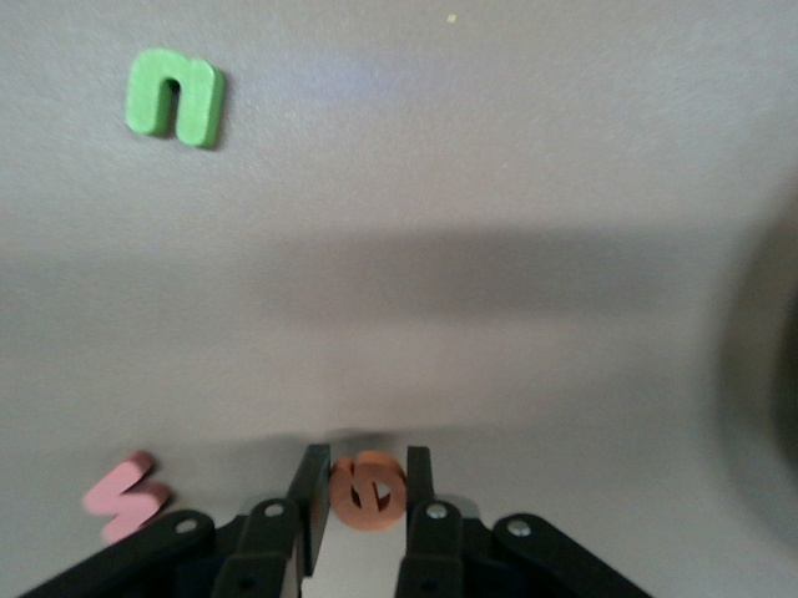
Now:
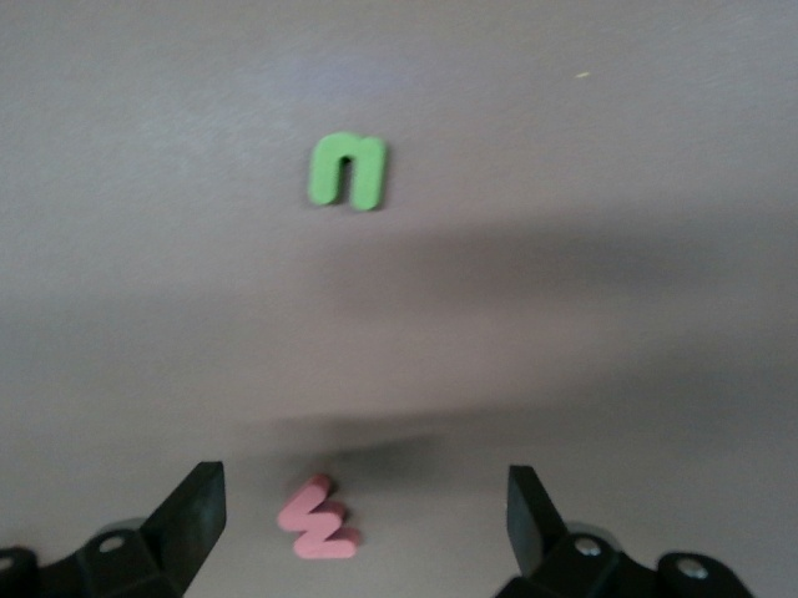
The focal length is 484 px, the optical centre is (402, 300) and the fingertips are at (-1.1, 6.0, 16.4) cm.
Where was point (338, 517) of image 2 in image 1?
[157, 502]
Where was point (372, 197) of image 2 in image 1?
[203, 132]
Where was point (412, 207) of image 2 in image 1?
[255, 152]
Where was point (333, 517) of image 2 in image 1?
[151, 501]
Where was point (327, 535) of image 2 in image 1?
[141, 521]
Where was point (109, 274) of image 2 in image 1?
out of view
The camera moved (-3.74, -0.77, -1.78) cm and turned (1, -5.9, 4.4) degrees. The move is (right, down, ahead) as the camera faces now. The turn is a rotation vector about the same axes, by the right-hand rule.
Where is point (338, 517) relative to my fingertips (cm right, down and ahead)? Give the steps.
Match in image 1: (157, 502)
Lens distortion: small
With the camera's turn undone = (157, 502) rotated by (-1, 5.9, -4.4) degrees = (231, 519)
Disparity in x = 231 - 338 = -107 px
Pixels from centre = 231 - 402 = -171 px
Depth = (focal length · move right - pixels from centre · move ahead) / disparity = (484 · (-3.74) - (-171) · (-1.78)) / (-107) = (-1810.16 - 304.38) / (-107) = -2114.54 / (-107) = 19.8 cm
Right of the camera = (x - centre x) · depth / focal length = (338 - 402) · 19.8 / 484 = -2.6 cm
Down from the camera = (y - centre y) · depth / focal length = (517 - 300) · 19.8 / 484 = 8.9 cm
From the fingertips = (right, down, depth) - fingertips = (-2.6, 8.9, 19.8) - (-1.1, 6.0, 16.4) = (-1.5, 2.9, 3.4) cm
Between the fingers? no
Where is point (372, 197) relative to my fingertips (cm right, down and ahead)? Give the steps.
Match in image 1: (203, 132)
Lens distortion: small
With the camera's turn undone = (203, 132) rotated by (-1, 5.9, -4.4) degrees = (249, 161)
Disparity in x = 249 - 372 = -123 px
Pixels from centre = 249 - 402 = -153 px
Depth = (focal length · move right - pixels from centre · move ahead) / disparity = (484 · (-3.74) - (-153) · (-1.78)) / (-123) = (-1810.16 - 272.34) / (-123) = -2082.5 / (-123) = 16.9 cm
Right of the camera = (x - centre x) · depth / focal length = (372 - 402) · 16.9 / 484 = -1.0 cm
Down from the camera = (y - centre y) · depth / focal length = (197 - 300) · 16.9 / 484 = -3.6 cm
From the fingertips = (right, down, depth) - fingertips = (-1.0, -3.6, 16.9) - (-1.1, 6.0, 16.4) = (0.1, -9.6, 0.5) cm
Between the fingers? no
